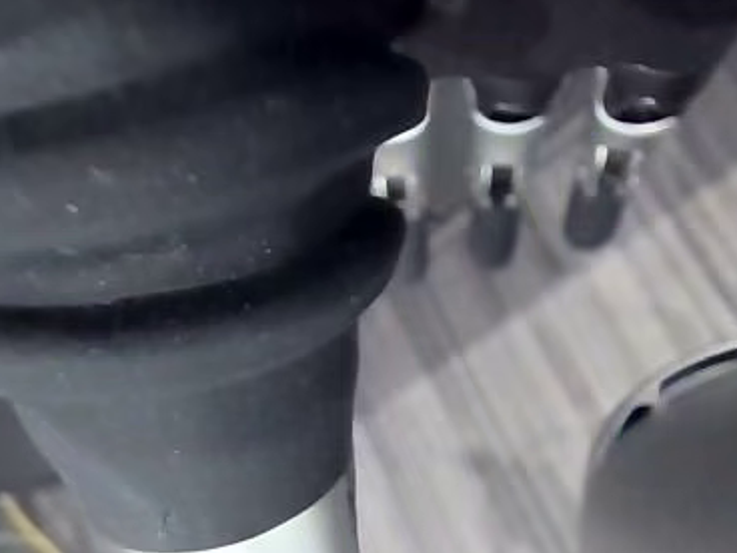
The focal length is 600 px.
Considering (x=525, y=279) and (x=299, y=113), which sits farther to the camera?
(x=525, y=279)

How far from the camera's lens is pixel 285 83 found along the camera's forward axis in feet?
0.175

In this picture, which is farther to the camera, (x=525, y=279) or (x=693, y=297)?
(x=525, y=279)

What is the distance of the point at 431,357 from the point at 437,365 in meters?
0.013

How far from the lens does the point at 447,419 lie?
701 millimetres

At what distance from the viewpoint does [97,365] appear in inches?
2.16

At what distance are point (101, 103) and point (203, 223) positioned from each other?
1.1 centimetres

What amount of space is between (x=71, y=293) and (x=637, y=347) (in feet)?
1.966

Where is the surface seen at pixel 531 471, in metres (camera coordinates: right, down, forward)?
(0.179, 0.215, 0.630)

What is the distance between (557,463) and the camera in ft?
2.011

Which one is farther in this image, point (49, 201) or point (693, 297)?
point (693, 297)

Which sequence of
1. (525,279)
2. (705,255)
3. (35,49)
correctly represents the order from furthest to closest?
(525,279) → (705,255) → (35,49)

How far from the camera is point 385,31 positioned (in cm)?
6.4

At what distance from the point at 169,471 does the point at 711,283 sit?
586 mm

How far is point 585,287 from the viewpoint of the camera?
2.011 ft

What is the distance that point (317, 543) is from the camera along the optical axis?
7.6 cm

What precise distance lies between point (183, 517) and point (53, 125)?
0.041 metres

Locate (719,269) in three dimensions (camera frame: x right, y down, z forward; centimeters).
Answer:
(32.9, -0.8, 53.5)

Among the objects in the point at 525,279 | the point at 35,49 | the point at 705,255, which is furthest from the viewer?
the point at 525,279

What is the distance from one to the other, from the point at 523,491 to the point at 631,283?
25.5 cm

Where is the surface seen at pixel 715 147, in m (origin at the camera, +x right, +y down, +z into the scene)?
(0.329, -0.123, 0.553)

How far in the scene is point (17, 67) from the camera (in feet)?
0.159

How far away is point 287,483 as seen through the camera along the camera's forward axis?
7.0 cm
